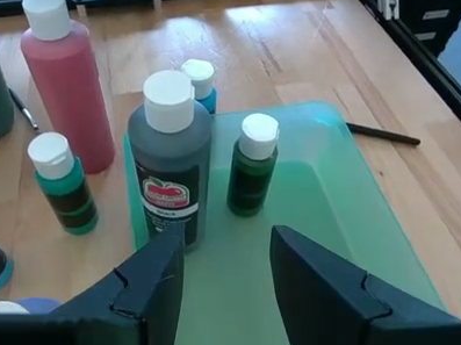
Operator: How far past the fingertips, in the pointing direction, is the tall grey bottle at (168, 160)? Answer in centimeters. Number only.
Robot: 10.0
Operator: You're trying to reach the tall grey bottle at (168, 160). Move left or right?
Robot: left
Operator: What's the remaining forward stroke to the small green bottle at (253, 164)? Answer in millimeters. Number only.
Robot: 169
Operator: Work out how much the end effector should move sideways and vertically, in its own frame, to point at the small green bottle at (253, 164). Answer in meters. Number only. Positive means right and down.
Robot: (0.035, 0.032)
